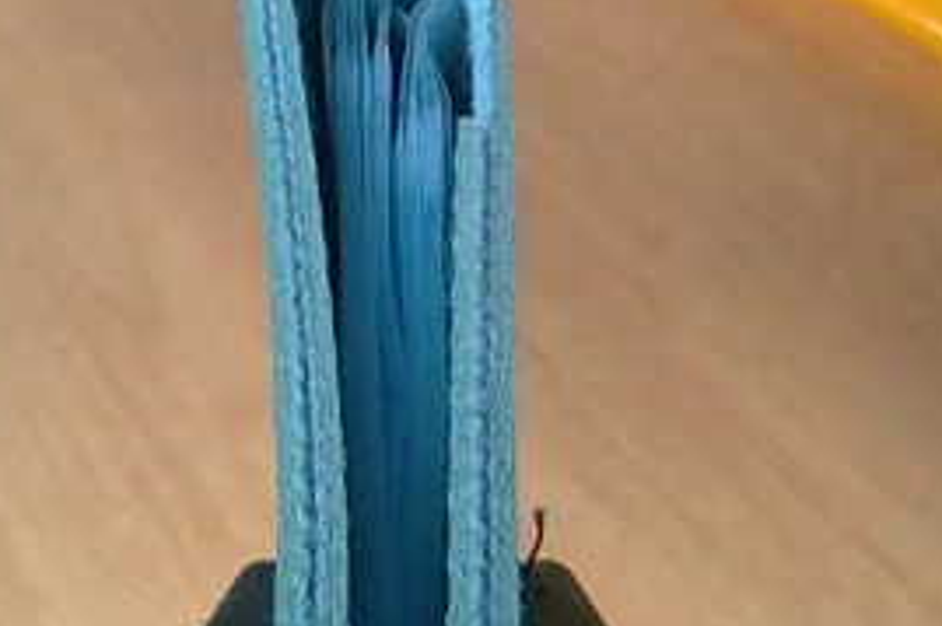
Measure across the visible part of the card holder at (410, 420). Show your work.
Actual size ≈ 1.3 cm
Edges: (279, 426), (513, 416)
Size in the image = √((513 − 279)² + (426 − 416)²) = 234 px
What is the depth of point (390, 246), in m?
0.085
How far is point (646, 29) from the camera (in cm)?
46.4
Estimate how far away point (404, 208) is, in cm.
8.5
